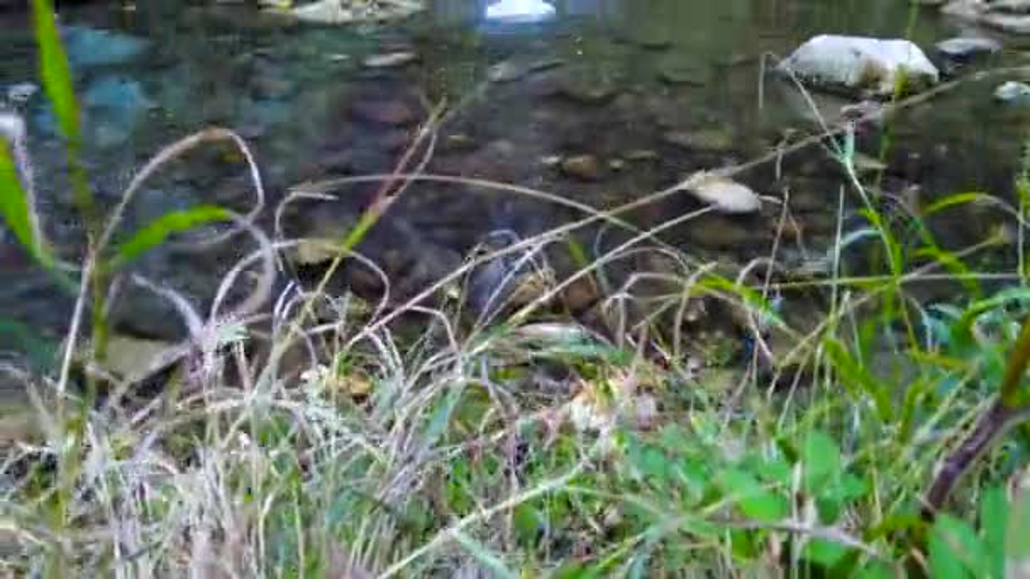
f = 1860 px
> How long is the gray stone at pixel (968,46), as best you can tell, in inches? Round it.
6 in
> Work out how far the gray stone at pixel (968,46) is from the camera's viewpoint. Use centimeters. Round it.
438 cm
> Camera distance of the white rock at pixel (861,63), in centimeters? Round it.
413 cm
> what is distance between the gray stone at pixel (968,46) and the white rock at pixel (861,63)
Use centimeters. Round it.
40 cm
